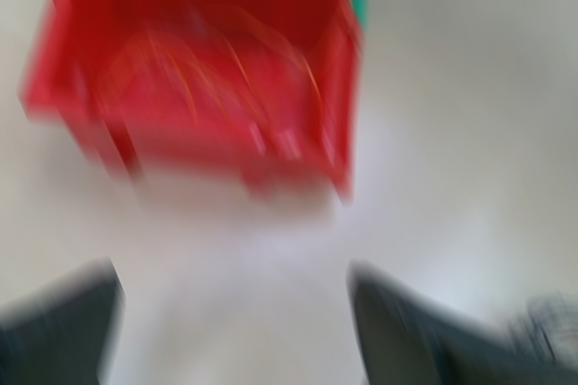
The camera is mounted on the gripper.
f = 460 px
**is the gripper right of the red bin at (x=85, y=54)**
yes

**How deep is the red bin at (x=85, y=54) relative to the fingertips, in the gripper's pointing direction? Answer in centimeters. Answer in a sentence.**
That'd be 16.5 centimetres.

